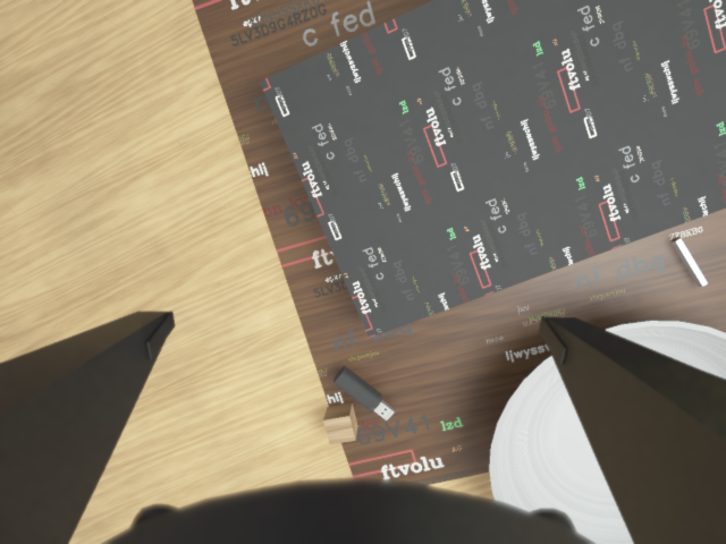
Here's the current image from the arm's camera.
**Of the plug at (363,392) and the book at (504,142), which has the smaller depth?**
The book

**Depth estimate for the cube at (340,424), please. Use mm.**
303mm

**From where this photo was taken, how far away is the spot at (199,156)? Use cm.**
29.0cm

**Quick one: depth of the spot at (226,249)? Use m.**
0.302m

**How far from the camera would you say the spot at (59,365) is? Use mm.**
77mm

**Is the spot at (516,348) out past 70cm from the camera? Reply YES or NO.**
NO

